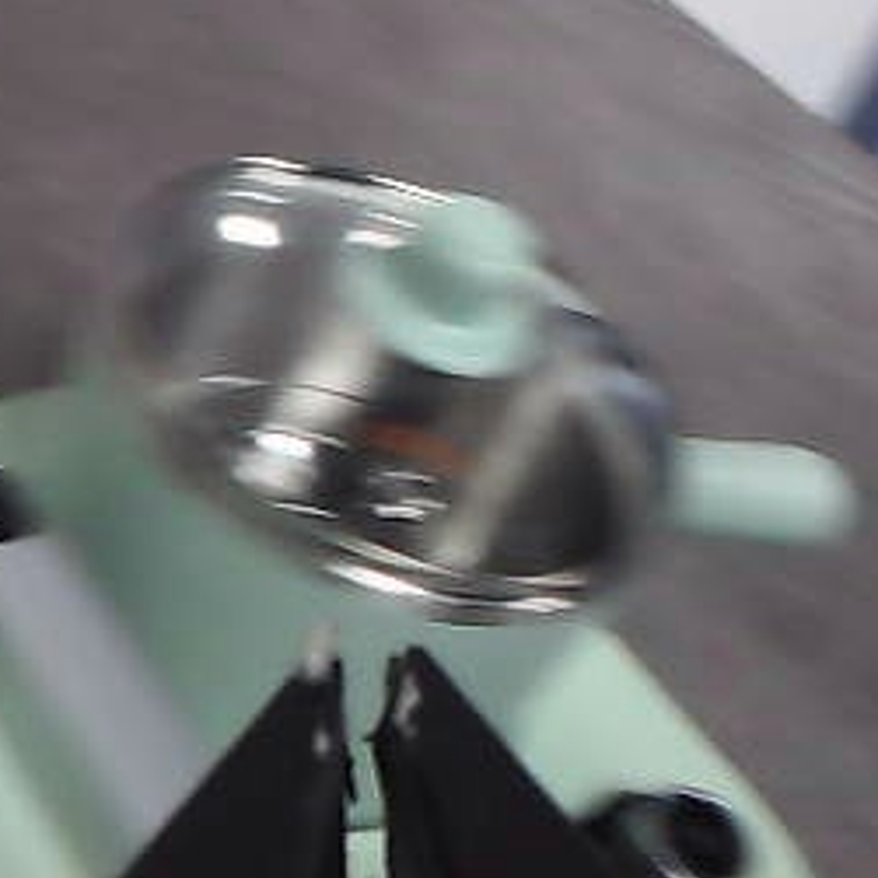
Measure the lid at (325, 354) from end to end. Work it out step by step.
Physical size ≈ 15.0 cm
Edge pixels: (116, 274), (664, 485)
Size in the image = √((664 - 116)² + (485 - 274)²) = 587 px
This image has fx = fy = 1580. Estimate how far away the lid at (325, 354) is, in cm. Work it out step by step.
Depth = focal length · physical size / size in the image = 1580 · 15.0 / 587 = 40.4 cm
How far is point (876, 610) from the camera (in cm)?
65.3
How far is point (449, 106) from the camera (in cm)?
86.2
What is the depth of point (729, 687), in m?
0.582
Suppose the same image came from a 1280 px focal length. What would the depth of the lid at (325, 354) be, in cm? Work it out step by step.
Depth = focal length · physical size / size in the image = 1280 · 15.0 / 587 = 32.7 cm
